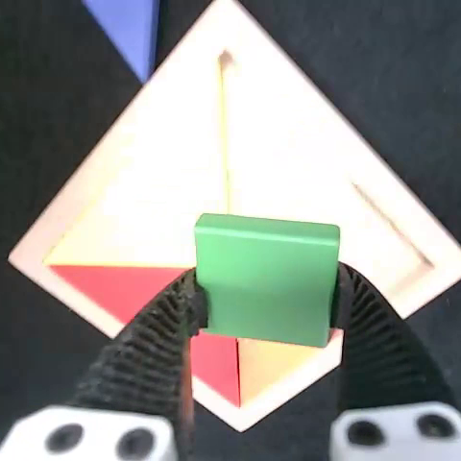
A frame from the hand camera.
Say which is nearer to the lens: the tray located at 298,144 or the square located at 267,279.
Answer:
The square is closer to the camera.
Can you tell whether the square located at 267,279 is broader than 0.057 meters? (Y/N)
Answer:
N.
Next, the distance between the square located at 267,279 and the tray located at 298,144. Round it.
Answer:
About 2 inches.
